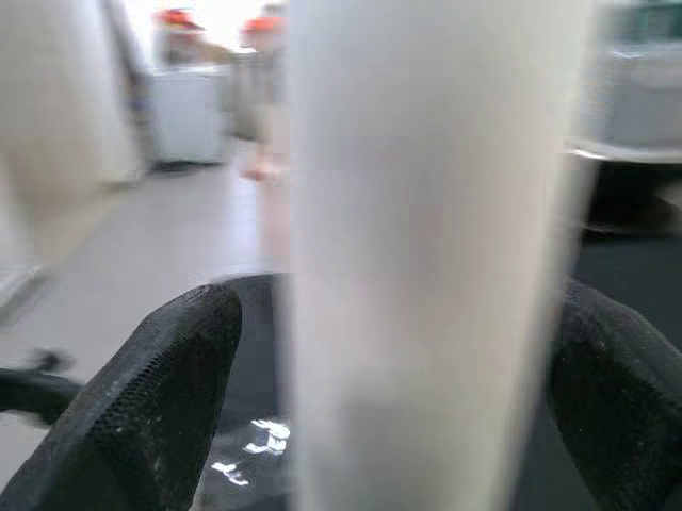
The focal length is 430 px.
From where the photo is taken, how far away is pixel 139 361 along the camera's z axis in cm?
6.5

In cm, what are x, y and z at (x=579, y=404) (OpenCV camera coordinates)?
(4.1, 2.7, 7.4)

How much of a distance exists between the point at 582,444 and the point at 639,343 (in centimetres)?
2.1

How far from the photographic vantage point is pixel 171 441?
0.214 ft

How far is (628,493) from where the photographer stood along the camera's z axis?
0.064m

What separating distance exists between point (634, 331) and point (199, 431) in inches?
2.87

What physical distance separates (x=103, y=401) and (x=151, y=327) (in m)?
0.016

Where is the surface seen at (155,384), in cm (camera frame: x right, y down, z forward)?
(-2.8, 2.0, 6.4)

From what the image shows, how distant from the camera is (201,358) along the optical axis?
7.4cm

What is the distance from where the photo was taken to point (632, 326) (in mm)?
70

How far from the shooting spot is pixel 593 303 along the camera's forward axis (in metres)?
0.076

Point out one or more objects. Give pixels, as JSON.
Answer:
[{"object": "leg", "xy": [426, 265]}]

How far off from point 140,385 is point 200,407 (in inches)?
0.57

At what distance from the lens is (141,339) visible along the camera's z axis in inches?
2.74

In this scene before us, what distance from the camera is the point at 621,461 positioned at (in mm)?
65
